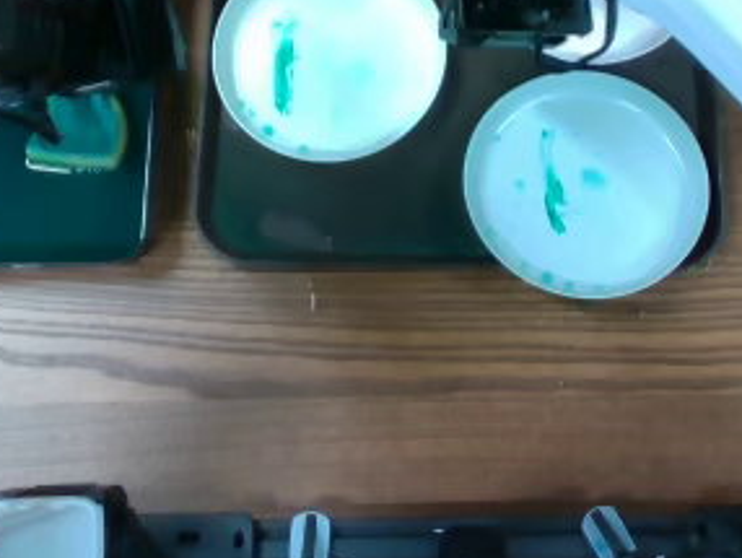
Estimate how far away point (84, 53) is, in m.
0.659
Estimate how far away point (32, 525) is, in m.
0.595
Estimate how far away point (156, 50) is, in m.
0.675
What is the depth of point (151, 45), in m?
0.676
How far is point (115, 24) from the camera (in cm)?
65.7
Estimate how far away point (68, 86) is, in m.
0.659
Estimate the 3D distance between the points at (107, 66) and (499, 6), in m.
0.267
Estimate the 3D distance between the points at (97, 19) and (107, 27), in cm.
0.7
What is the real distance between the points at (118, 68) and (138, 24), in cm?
3.4
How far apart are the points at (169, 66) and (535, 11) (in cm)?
24.3
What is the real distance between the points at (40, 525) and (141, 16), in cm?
27.8
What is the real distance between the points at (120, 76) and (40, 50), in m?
0.056
